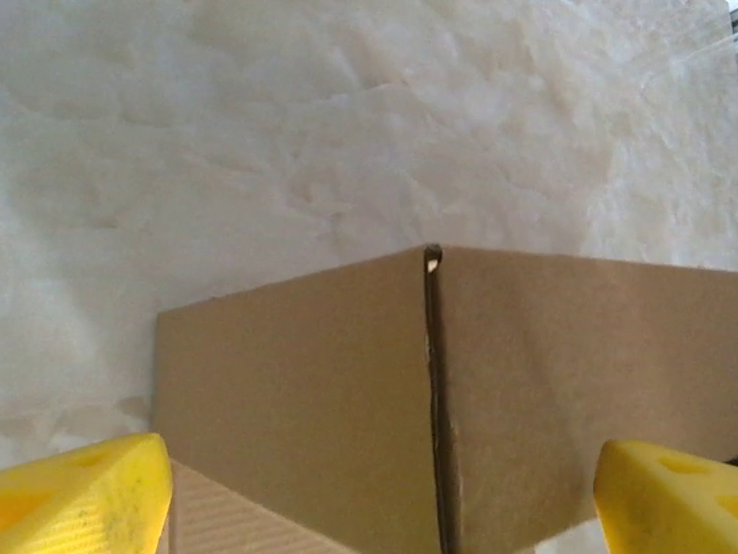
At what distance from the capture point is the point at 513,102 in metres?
0.348

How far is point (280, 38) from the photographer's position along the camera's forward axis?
0.838ft

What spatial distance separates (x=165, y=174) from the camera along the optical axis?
21.6cm

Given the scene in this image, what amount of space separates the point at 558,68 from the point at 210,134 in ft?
0.896

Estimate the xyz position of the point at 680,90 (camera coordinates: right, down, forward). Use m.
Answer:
(0.295, -0.177, 0.492)

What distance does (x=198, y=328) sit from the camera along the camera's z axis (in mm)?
168

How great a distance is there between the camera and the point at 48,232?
0.190 m

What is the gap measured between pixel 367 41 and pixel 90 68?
14.2 cm

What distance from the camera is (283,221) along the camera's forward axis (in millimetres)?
243

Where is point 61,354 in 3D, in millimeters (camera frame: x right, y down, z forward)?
(-108, 27, 187)

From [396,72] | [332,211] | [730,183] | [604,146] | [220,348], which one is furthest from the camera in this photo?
[730,183]

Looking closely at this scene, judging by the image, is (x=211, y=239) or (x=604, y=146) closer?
(x=211, y=239)

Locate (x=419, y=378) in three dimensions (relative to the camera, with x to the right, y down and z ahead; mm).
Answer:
(8, 16, 85)

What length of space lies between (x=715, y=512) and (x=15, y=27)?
0.808ft

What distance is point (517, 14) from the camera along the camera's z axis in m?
0.365

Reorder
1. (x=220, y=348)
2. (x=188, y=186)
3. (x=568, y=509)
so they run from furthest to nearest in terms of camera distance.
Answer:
(x=188, y=186), (x=220, y=348), (x=568, y=509)

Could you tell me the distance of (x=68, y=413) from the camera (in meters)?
0.186

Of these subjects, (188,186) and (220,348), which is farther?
(188,186)

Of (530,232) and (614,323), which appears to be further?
(530,232)

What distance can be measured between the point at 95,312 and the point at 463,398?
160 mm

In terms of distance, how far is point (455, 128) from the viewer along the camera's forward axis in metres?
0.314

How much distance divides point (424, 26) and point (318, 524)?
0.947 ft

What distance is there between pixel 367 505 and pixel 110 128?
0.180 m
